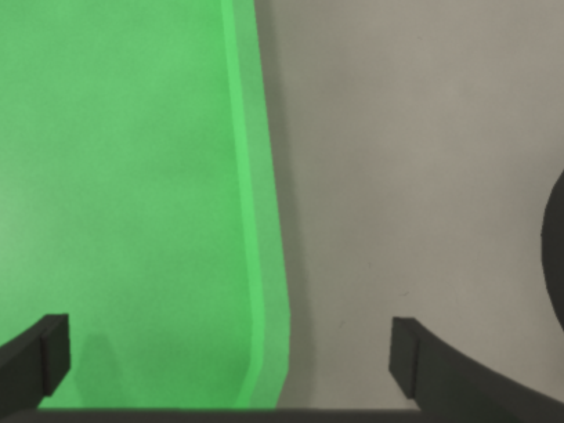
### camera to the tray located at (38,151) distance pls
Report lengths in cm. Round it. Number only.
14

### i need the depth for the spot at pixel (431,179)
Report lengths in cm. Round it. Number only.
16

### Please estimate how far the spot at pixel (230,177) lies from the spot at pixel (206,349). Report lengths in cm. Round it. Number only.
5

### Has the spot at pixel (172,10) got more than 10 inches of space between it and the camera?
No

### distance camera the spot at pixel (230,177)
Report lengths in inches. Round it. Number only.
6

